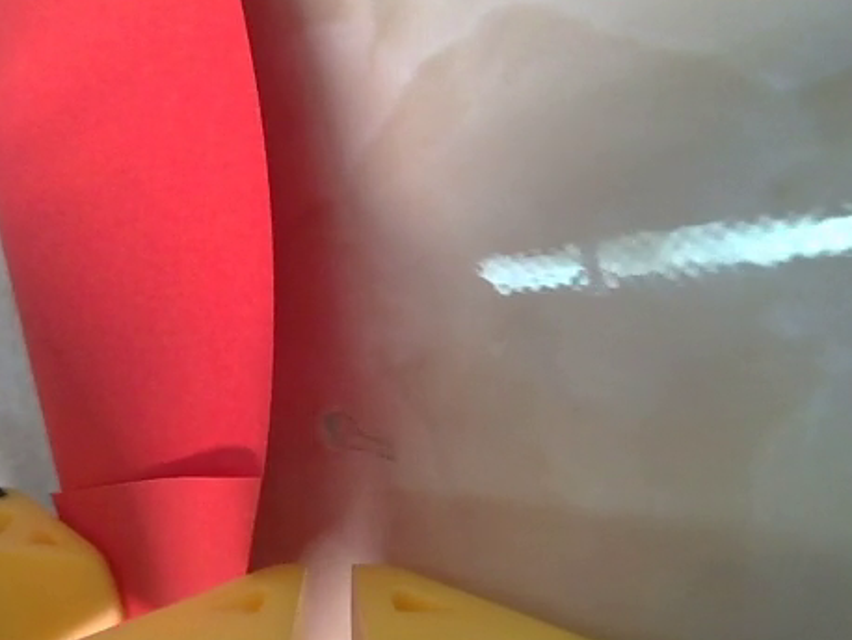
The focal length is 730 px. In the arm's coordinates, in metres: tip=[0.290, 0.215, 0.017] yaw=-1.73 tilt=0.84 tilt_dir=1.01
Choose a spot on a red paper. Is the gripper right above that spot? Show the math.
Red paper: at (101, 40)
Going straight down, the gripper lands at: (371, 578)
Offset right in the image ≈ -0.044 m
Offset up in the image ≈ 0.074 m
Image right, in the arm's axes = (cos(yaw), sin(yaw)) = (cos(-1.73), sin(-1.73)) = (-0.159, -0.987)
Image up, in the arm's axes = (-sin(yaw), cos(yaw)) = (0.987, -0.159)
Move = offset right * image right + offset up * image up = -0.044 * (-0.159, -0.987) + 0.074 * (0.987, -0.159) = (0.080, 0.032) m
Target = tip + move = (0.290, 0.215) + (0.080, 0.032) = (0.370, 0.247) m
Distance to move = sqrt(0.080^2 + 0.032^2) = 0.086 m
Lined up (within 0.02 m)? 0.086 >= 0.02, so no
